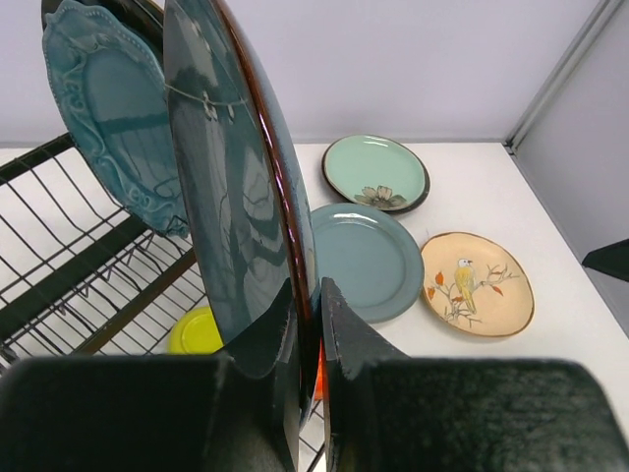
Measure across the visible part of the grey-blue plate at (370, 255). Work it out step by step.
True size: about 21.4 cm
Opposite edges: (321, 209), (412, 303)
Size in the image = sqrt((412 - 321)^2 + (303 - 209)^2) = 131 px
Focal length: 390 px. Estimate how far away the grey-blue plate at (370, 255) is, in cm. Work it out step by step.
Distance = focal length * true size / size in the image = 390 * 21.4 / 131 = 63.7 cm
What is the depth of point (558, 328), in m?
0.633
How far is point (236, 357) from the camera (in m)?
0.075
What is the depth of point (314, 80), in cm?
72.7
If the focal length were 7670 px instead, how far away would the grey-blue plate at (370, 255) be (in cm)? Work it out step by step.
Distance = focal length * true size / size in the image = 7670 * 21.4 / 131 = 1253.0 cm
